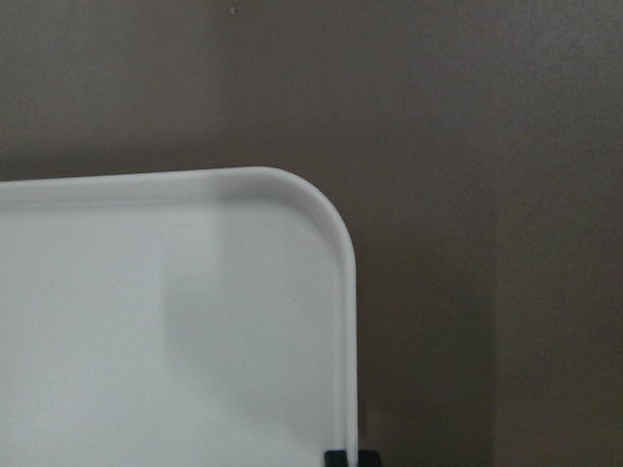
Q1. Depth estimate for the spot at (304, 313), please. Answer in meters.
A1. 0.173 metres

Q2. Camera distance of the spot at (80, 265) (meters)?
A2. 0.193 metres

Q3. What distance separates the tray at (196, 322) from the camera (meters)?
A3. 0.181 metres

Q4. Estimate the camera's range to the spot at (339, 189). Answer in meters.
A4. 0.185 metres

